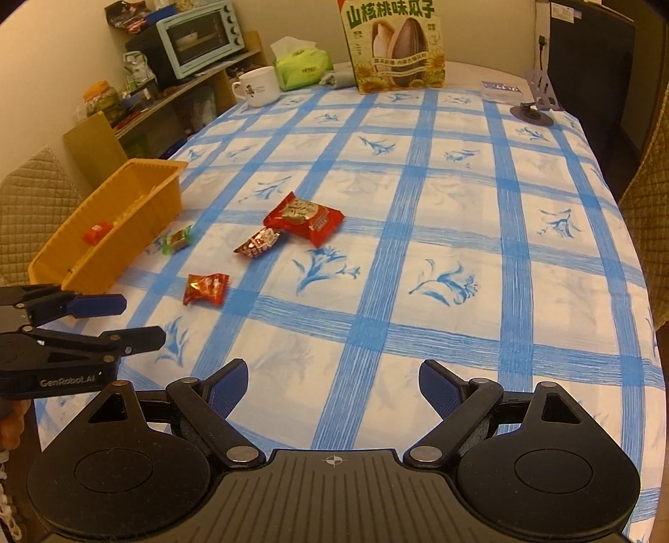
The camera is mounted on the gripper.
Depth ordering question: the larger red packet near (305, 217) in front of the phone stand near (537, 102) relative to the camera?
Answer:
Yes
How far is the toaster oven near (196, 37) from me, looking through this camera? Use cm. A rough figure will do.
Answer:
It's roughly 92cm from the lens.
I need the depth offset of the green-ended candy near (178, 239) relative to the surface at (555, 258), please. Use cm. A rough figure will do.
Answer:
It's 9cm deeper.
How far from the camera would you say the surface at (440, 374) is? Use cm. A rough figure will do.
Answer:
It's 11cm away.
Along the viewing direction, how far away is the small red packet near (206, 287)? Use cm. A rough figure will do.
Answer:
About 28cm from the camera.
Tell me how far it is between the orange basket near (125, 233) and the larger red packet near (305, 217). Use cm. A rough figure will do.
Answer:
About 23cm apart.
